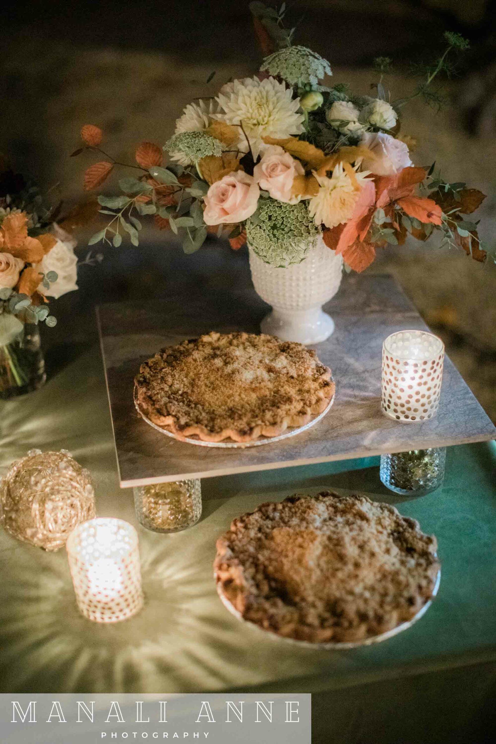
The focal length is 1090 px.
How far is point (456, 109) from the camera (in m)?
1.59
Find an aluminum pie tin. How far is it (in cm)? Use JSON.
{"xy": [337, 644], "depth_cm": 110.1}
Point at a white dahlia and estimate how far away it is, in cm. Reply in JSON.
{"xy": [260, 111], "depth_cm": 121.8}
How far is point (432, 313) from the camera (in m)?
1.79
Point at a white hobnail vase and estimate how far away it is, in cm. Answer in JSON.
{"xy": [299, 294], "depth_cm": 141.3}
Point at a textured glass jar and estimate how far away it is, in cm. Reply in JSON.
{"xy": [169, 505], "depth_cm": 130.1}
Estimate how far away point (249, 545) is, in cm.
120.9
